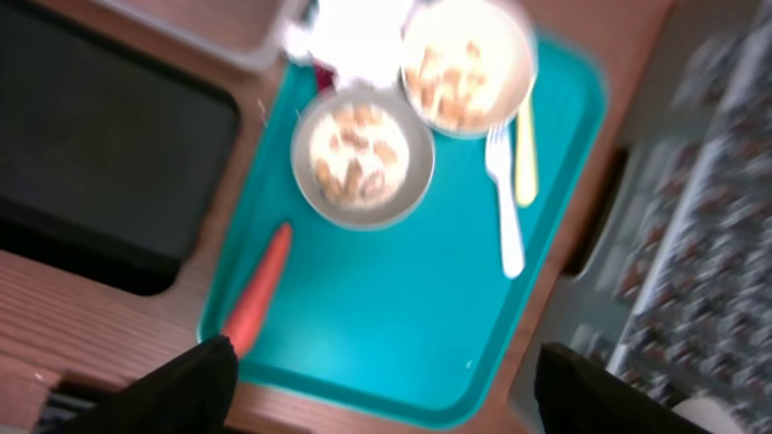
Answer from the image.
Question: Suppose the right side of the image were blacked out. Would the yellow spoon at pixel x=526, y=176 be hidden?
Answer: Yes

Question: Suppose the yellow spoon at pixel x=526, y=176 is slid to the left in the camera's view while the gripper stays still. Relative to the gripper, is the yellow spoon at pixel x=526, y=176 moving away from it or toward it?
Answer: Toward it

